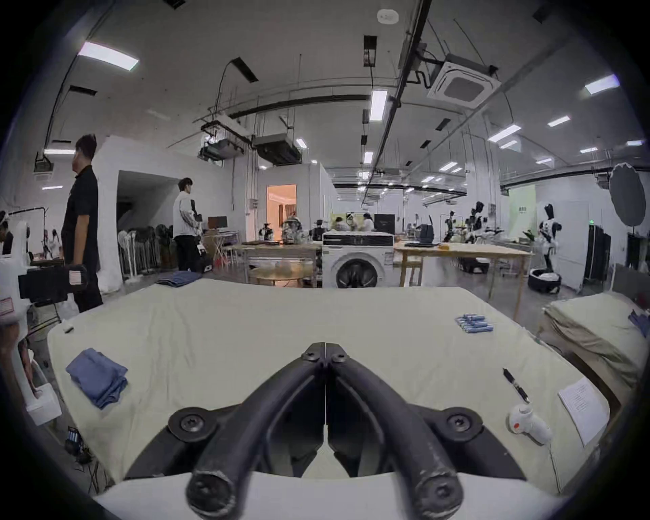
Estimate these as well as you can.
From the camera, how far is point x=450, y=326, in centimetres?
60.0
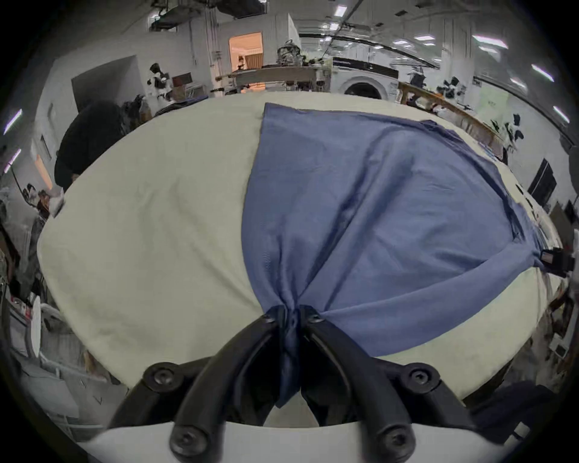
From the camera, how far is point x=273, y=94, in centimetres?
61.4
